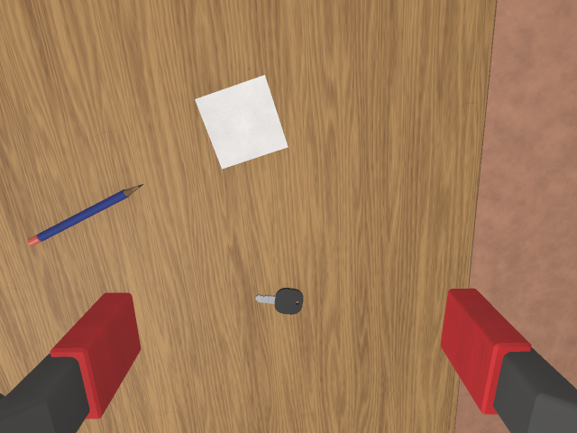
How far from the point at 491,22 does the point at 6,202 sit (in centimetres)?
42.6

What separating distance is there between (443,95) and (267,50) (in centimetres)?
14.6

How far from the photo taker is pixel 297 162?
307 millimetres

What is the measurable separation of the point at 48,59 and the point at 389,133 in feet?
0.91

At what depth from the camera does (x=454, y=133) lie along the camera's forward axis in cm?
30.2

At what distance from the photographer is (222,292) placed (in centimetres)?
34.5

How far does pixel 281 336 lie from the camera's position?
1.190 ft

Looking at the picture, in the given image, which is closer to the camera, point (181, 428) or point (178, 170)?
point (178, 170)

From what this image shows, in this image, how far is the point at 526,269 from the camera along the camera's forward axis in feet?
3.79

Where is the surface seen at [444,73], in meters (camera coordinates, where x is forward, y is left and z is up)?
(0.287, -0.125, 0.115)

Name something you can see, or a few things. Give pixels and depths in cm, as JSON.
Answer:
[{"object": "tile", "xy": [242, 122], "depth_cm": 29.0}, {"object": "pen", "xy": [82, 216], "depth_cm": 30.9}, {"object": "key", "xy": [284, 300], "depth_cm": 34.6}]

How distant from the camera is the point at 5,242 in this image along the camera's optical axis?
0.32 m

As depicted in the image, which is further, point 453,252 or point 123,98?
point 453,252

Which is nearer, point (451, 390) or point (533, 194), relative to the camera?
point (451, 390)

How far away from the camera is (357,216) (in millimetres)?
324

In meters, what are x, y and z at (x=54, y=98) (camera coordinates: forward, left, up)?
(0.286, 0.187, 0.094)

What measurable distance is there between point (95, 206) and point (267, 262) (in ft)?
0.52

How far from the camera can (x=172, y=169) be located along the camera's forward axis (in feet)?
1.00
